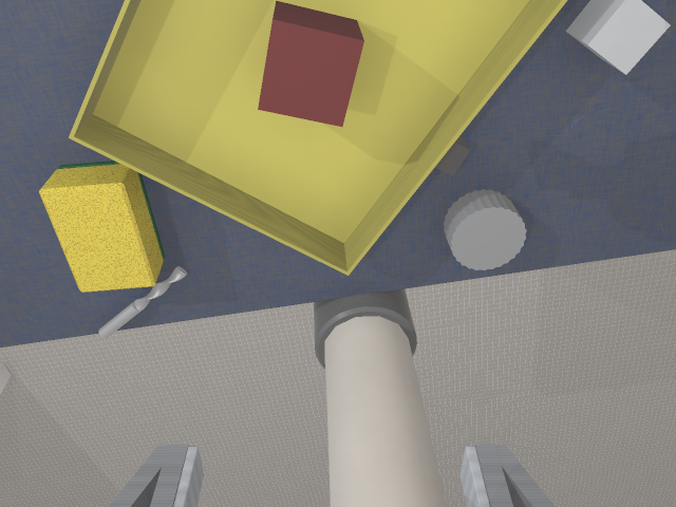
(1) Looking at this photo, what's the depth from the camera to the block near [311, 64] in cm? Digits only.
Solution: 32.0
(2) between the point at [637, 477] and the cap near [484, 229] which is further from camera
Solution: point at [637, 477]
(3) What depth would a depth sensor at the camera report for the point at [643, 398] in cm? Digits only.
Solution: 201.2
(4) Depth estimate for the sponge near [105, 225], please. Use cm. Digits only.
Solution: 38.8
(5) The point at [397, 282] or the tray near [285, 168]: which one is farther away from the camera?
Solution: point at [397, 282]
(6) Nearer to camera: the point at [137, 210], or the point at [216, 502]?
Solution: point at [137, 210]
